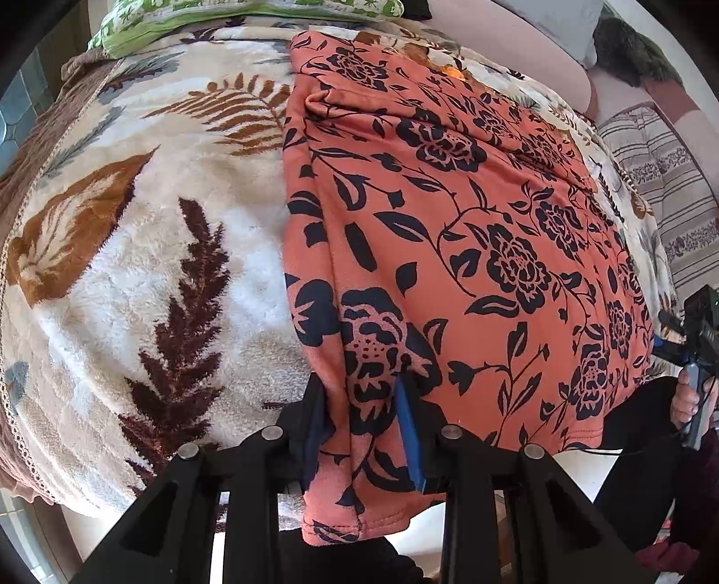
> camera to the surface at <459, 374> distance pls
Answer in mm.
Estimated at 137 mm.
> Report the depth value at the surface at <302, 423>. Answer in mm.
Close to 83 mm.
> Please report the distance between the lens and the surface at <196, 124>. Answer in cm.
Somewhere near 16.8 cm.
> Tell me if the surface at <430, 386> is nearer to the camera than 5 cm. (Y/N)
N
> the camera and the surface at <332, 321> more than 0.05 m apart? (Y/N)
Y
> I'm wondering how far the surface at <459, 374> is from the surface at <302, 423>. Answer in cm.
9.0 cm or so.
